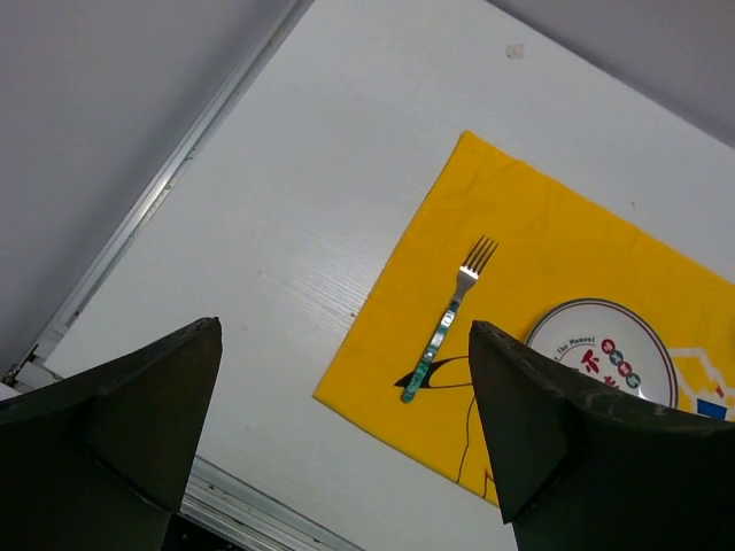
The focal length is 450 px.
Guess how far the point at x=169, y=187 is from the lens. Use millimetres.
about 519 mm

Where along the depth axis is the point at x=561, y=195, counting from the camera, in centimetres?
about 57.8 cm

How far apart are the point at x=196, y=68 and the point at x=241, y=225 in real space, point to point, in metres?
about 0.192 m

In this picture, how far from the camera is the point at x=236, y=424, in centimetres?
about 46.8 cm

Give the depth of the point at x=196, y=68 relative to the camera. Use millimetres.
about 521 mm

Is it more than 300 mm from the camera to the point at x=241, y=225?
yes

